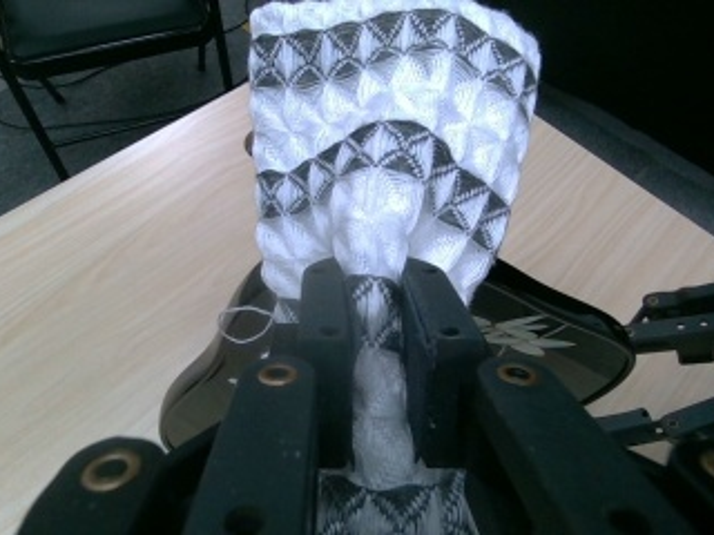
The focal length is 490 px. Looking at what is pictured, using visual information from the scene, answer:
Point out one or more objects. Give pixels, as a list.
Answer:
- cloth (391,146)
- plate (543,335)

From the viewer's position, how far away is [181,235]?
1.362 feet

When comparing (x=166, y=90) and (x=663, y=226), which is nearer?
(x=663, y=226)

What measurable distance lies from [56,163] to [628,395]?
1.115 metres

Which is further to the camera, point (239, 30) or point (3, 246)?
point (239, 30)

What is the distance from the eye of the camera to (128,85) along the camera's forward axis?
4.213 feet

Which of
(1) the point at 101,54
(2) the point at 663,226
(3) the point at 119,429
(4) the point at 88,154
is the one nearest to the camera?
(3) the point at 119,429

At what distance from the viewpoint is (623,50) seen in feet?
4.056

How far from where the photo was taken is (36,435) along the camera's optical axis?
0.323 metres

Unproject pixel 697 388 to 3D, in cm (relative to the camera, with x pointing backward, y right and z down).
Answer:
(-40.2, 27.0, 9.7)

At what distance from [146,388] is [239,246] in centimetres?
13.9

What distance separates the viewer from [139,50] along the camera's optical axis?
34.52 inches

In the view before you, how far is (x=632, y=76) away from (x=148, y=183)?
1271mm

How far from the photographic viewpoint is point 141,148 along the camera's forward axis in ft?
1.490

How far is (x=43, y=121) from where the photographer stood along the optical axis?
1197 mm

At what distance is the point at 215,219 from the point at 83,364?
0.525 feet

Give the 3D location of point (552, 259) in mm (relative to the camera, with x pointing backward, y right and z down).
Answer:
(-450, 175, -7)

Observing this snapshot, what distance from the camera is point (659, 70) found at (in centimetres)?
120.3
